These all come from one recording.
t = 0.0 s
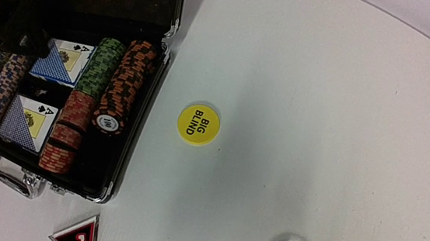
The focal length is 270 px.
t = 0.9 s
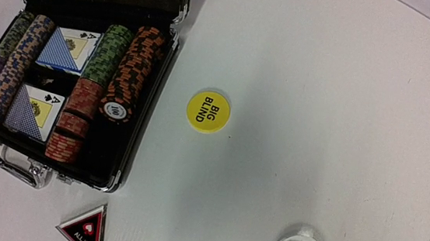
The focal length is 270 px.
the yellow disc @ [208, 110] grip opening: 5 cm
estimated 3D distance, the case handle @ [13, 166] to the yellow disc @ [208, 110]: 27 cm
